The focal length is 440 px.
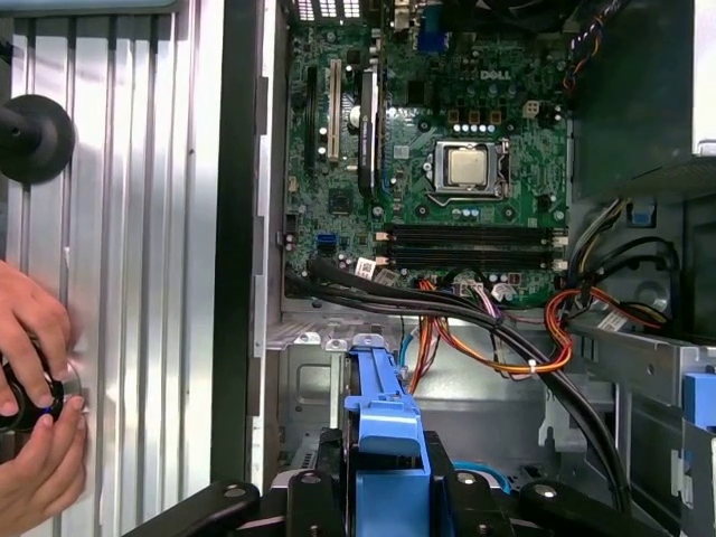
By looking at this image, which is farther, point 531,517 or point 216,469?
point 216,469

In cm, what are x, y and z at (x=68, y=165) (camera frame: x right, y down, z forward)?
(-27.5, -10.4, 41.6)

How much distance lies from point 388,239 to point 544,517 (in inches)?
11.43

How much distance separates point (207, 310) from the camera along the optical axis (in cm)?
41.0

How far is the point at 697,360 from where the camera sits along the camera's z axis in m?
0.235

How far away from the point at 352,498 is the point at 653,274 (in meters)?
0.376

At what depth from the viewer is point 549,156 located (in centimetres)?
38.2

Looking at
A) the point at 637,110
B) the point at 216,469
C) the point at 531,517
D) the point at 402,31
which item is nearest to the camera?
the point at 531,517

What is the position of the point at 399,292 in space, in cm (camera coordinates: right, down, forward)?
(3.0, 1.3, 31.6)

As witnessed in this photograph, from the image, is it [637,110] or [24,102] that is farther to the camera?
[24,102]

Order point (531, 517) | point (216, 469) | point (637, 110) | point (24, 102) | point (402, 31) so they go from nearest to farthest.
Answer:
point (531, 517), point (216, 469), point (637, 110), point (402, 31), point (24, 102)

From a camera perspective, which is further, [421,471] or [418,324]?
[418,324]

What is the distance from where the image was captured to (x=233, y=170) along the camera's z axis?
0.234 metres

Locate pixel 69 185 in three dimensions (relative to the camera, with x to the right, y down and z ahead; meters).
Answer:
(-0.274, -0.085, 0.417)

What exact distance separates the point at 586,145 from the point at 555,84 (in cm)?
6.4

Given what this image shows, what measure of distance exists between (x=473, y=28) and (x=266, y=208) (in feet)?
0.744

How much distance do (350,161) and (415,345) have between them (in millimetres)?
166

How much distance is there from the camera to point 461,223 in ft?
1.256

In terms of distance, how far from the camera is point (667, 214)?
1.262 ft

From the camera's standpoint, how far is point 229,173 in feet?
0.766

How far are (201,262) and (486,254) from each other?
0.843ft

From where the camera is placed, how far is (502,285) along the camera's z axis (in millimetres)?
370

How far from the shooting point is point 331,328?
1.099 feet
